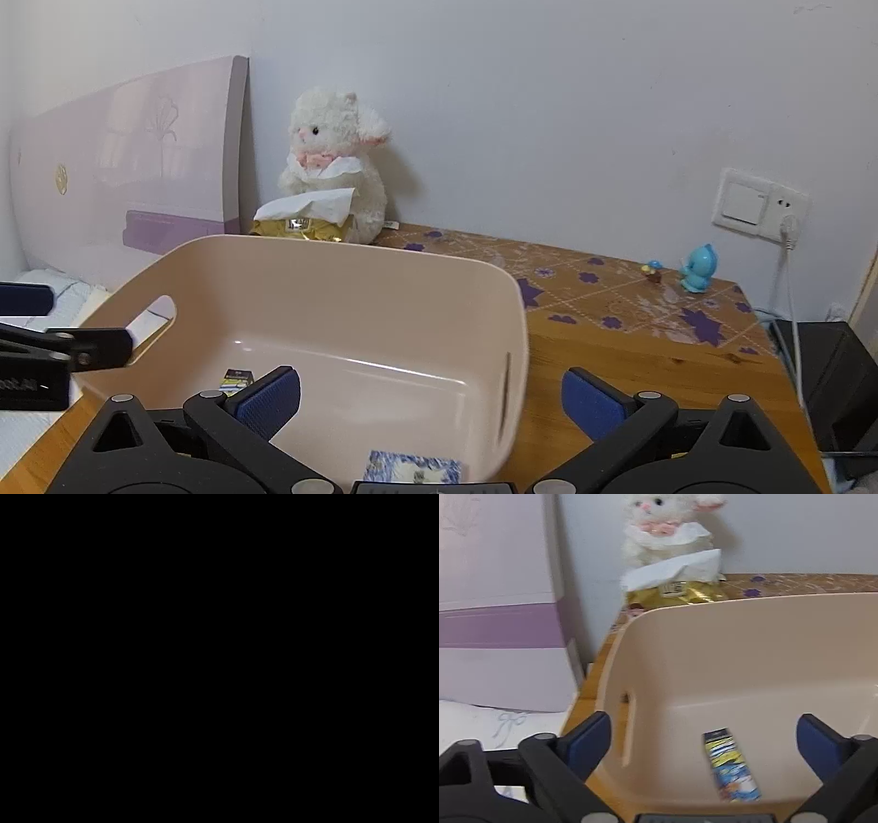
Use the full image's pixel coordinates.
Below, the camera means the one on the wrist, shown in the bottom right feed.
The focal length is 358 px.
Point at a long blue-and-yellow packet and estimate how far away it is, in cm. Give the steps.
Location: (731, 765)
Edges: (712, 775), (744, 760)
Span in pixels = √((744 - 712)² + (775 - 760)²) = 35 px
Real span ≈ 3.0 cm
Depth = focal length · real span / span in pixels = 358 · 3.0 / 35 = 30.7 cm
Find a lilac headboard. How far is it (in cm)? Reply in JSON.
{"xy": [441, 589], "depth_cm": 60.7}
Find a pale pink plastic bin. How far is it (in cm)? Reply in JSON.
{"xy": [753, 627], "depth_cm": 34.0}
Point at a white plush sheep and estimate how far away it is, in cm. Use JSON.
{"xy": [668, 512], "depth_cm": 50.3}
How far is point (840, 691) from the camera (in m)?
0.37
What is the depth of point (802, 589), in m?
0.60
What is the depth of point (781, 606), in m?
0.33
